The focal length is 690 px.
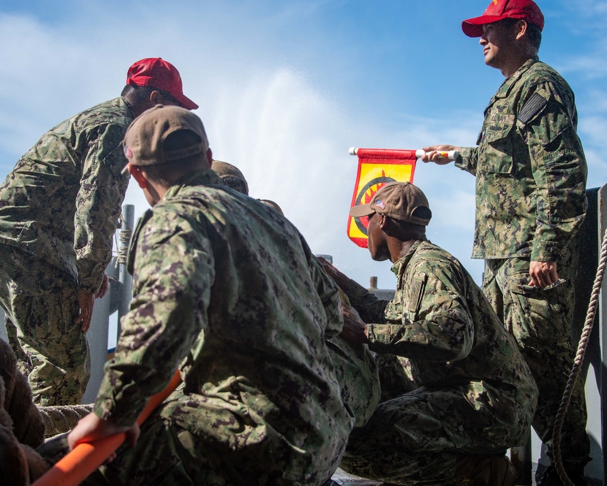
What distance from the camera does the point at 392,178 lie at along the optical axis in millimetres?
6877

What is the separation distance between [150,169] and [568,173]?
8.31ft

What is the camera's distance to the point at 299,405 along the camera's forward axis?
197 centimetres

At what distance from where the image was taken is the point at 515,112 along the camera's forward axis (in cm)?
413

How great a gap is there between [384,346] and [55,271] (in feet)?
8.47

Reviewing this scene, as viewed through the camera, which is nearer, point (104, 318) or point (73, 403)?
point (73, 403)

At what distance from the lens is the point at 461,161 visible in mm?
4736

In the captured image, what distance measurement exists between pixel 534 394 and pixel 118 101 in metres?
3.25

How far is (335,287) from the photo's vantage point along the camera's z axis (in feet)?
8.14

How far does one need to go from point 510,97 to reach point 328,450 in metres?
2.87

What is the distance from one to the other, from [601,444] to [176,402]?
2.84m

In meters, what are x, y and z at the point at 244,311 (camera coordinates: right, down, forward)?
(-0.17, 0.19, 1.96)

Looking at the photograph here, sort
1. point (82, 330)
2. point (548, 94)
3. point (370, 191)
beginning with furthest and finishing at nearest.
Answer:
point (370, 191), point (82, 330), point (548, 94)

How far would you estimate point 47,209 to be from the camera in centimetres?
465

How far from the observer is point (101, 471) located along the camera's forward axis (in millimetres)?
1900

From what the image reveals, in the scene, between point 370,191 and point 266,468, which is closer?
point 266,468

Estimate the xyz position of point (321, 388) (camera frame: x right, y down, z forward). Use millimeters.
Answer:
(55, 435, 2067)

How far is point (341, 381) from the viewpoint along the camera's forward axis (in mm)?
2792

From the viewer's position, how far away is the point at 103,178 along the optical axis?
4.41 m

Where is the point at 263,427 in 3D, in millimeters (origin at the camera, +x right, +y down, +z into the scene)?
(-111, 515, 1932)

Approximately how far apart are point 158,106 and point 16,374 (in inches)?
38.2

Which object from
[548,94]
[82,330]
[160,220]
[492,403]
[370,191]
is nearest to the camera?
[160,220]
